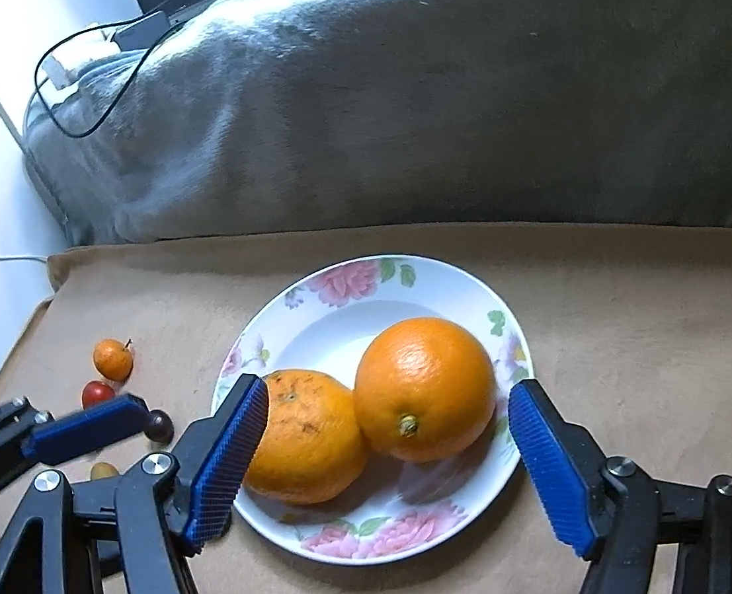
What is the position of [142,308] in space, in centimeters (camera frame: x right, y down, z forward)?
(-21.8, 1.4, 35.4)

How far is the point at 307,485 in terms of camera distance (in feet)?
0.531

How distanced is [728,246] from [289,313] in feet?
0.986

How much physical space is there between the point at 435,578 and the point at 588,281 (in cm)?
18.8

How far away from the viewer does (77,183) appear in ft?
1.268

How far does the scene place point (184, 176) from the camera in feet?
0.949

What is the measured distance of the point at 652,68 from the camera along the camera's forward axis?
0.143 m

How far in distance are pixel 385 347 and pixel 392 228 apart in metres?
0.133

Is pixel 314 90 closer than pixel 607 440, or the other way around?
pixel 607 440

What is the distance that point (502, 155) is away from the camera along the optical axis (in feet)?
0.716

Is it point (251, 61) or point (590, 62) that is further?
point (251, 61)

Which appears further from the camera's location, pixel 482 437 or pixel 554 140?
pixel 554 140

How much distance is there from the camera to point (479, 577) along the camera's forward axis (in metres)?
0.151

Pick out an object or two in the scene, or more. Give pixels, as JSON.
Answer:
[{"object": "small fruits", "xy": [101, 391]}]

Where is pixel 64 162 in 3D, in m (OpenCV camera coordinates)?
(-0.355, -0.150, 0.360)

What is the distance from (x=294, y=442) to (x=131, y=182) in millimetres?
290

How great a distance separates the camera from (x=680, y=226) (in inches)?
8.28

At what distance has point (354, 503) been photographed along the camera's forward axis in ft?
0.605
